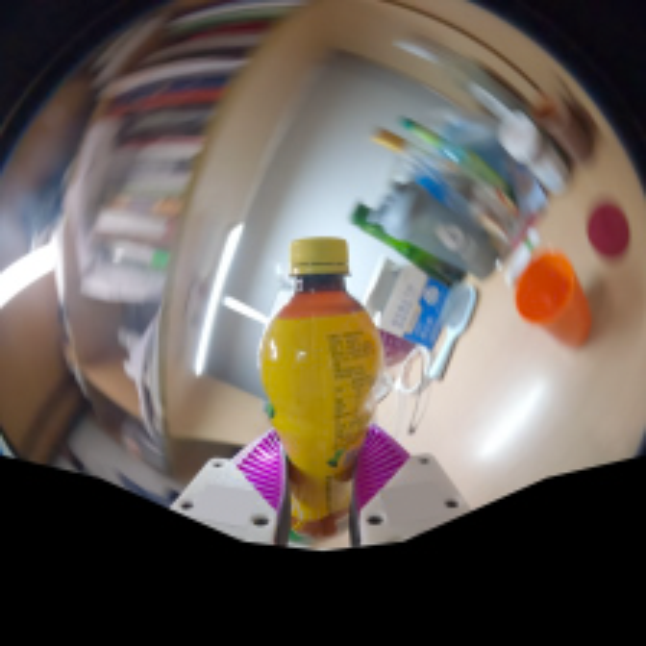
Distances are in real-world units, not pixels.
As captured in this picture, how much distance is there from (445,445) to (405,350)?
10.29 inches

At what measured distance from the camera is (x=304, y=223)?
0.61m

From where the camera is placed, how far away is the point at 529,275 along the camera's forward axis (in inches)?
7.51

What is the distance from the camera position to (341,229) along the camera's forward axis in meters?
0.61

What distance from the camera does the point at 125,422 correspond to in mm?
555

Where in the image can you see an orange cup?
(549, 289)

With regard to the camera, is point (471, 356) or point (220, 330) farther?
point (220, 330)

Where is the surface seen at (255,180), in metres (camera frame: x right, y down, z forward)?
(-0.147, -0.298, 0.458)

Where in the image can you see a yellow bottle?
(321,376)

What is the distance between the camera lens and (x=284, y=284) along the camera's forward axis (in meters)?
0.69

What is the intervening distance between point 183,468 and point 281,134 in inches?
42.36

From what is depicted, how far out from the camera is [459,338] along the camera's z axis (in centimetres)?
39.5

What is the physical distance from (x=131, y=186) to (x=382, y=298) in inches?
19.57

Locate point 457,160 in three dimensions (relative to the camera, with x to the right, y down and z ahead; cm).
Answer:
(21.5, -26.2, 30.0)

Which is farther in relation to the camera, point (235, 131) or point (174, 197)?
point (174, 197)

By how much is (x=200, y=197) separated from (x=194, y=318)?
211 millimetres

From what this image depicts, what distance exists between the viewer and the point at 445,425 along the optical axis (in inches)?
13.20

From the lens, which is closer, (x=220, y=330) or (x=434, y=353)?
(x=434, y=353)

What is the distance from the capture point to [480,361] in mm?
323

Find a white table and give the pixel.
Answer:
[534,390]
